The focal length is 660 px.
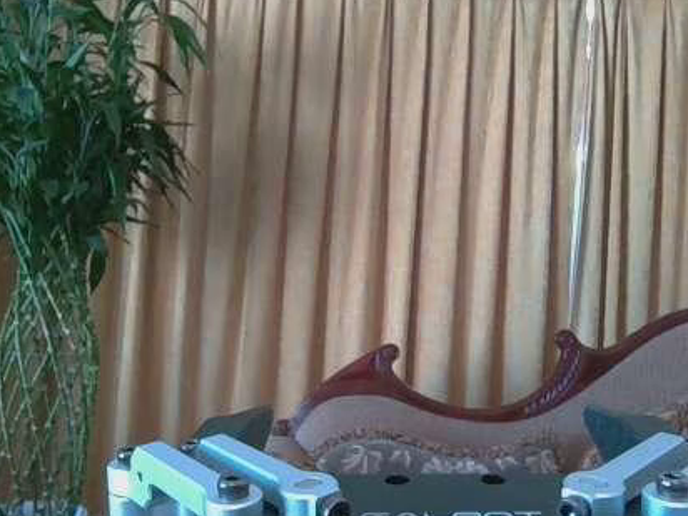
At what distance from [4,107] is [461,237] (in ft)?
5.314

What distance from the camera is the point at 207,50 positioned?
8.909ft

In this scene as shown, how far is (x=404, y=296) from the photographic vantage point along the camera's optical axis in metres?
2.598

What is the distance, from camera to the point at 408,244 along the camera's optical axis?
8.540 feet

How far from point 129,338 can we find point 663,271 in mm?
2156

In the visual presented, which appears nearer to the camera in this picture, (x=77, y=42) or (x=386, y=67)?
(x=77, y=42)

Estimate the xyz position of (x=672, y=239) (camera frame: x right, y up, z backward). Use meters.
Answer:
(1.332, 0.076, -2.567)

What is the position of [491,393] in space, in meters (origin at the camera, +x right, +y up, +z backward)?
(0.588, -0.537, -2.569)

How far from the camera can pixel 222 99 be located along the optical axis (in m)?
2.707

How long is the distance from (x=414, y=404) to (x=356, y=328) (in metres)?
0.631

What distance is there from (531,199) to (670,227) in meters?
0.590

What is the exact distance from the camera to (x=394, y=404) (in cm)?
202.0

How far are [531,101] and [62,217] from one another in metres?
1.766

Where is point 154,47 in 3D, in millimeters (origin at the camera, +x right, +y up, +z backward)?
(-760, 851, -2727)

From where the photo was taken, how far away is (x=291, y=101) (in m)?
2.686

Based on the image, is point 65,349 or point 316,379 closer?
point 65,349

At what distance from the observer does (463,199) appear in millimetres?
2624

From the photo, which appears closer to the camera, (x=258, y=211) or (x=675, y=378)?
(x=675, y=378)

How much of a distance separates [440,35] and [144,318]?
1640 millimetres

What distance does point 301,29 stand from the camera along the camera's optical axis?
8.851ft

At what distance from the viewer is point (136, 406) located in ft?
8.684
